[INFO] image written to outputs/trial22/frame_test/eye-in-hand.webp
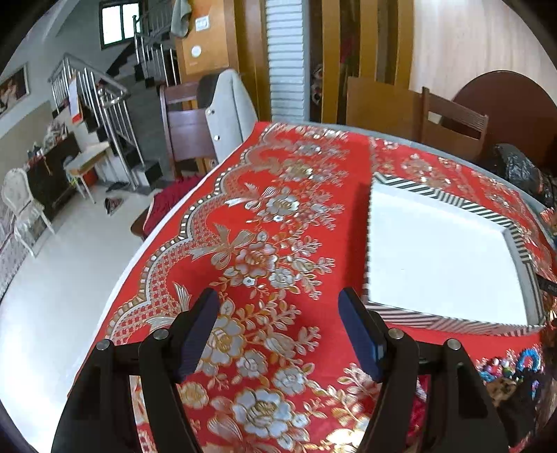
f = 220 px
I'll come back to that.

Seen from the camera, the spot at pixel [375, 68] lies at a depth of 0.737 meters.
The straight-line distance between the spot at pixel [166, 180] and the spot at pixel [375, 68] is 1.971 meters.
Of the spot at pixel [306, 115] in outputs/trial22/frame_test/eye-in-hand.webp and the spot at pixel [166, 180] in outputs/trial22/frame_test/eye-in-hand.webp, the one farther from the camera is the spot at pixel [166, 180] in outputs/trial22/frame_test/eye-in-hand.webp.
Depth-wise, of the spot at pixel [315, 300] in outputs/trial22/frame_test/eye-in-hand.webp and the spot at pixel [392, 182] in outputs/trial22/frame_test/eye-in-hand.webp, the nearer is the spot at pixel [315, 300] in outputs/trial22/frame_test/eye-in-hand.webp.
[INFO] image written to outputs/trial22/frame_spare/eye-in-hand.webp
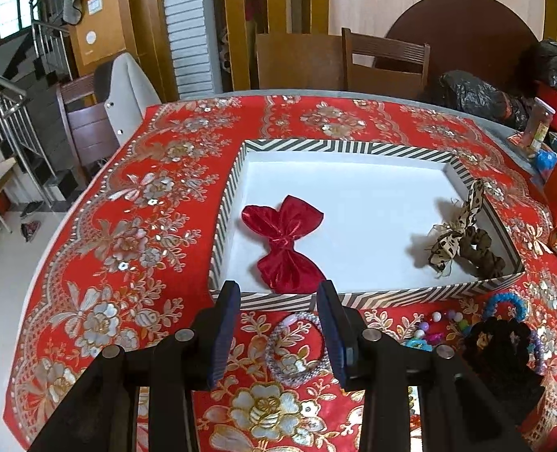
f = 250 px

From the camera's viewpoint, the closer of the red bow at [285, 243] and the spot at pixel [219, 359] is the spot at pixel [219, 359].
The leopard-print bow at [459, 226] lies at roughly 0.241 meters from the camera.
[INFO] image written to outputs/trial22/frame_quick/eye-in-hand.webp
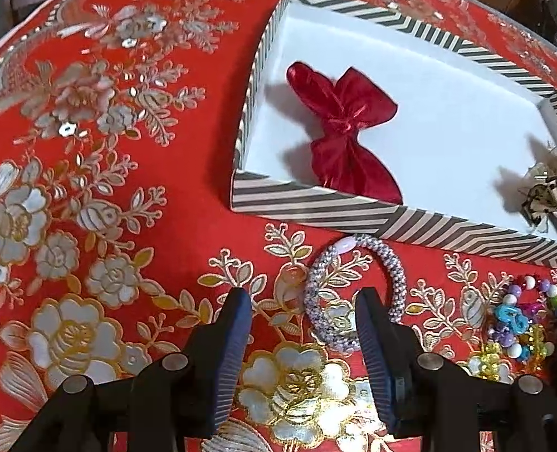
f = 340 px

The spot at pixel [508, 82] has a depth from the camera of 0.294 meters.
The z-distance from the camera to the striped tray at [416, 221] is 0.162 meters.
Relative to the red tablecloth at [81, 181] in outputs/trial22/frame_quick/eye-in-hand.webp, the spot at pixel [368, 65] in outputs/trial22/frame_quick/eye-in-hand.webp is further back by 0.089 meters.
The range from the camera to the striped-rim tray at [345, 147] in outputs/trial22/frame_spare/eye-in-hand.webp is 0.332 meters.
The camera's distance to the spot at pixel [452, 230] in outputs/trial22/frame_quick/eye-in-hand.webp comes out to 0.166 meters.
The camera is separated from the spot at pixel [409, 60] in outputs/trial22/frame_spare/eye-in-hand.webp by 0.761 meters.
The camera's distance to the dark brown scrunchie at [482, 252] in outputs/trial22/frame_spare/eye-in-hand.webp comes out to 0.207 meters.
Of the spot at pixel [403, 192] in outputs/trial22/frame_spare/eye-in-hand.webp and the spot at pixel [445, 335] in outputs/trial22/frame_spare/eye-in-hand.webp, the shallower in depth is the spot at pixel [445, 335] in outputs/trial22/frame_spare/eye-in-hand.webp.
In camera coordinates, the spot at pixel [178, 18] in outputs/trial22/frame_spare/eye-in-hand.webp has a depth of 0.745 meters.
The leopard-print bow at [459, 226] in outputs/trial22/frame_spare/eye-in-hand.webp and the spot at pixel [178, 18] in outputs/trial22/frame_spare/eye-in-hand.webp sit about 1.213 meters from each other.
